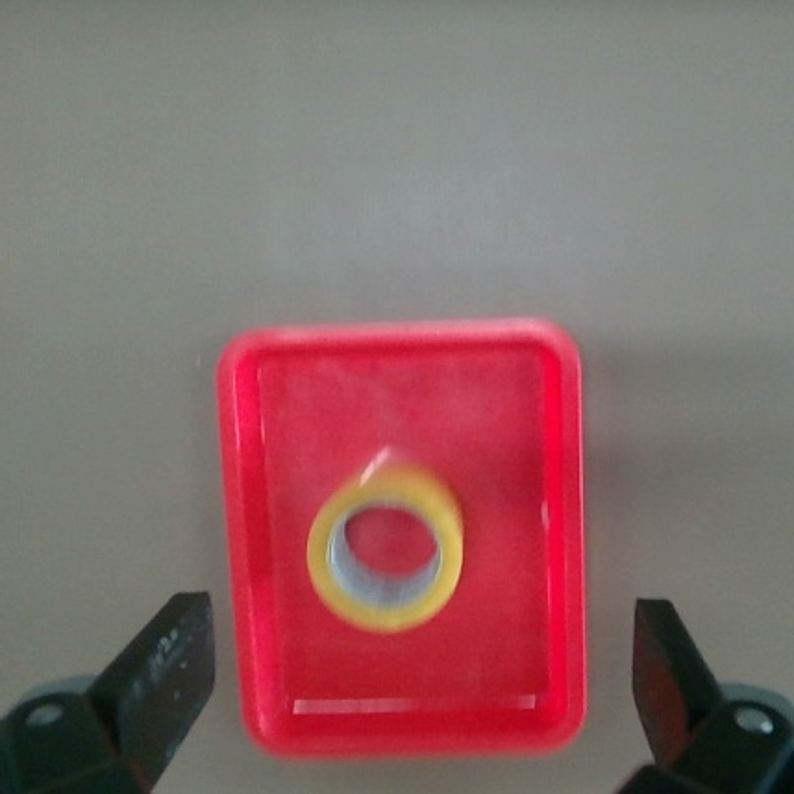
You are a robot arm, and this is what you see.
Is the tape seen at [380, 602] positioned to the left or right of the gripper in this frame?
=> left
Estimate how much forward motion is left before the fingertips draw even with the tape seen at [380, 602]. Round it.
=> about 35 cm
